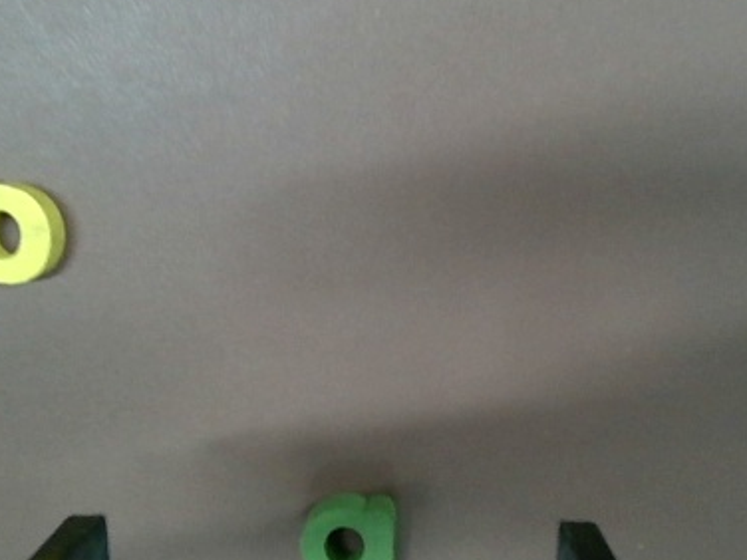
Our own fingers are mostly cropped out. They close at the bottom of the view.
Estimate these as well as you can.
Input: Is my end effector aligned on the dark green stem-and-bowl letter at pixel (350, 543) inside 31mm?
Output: Yes
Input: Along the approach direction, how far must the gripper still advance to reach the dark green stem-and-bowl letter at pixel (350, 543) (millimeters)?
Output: Around 38mm
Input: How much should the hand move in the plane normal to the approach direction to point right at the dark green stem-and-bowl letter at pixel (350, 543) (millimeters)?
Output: 1mm to the right; 20mm down
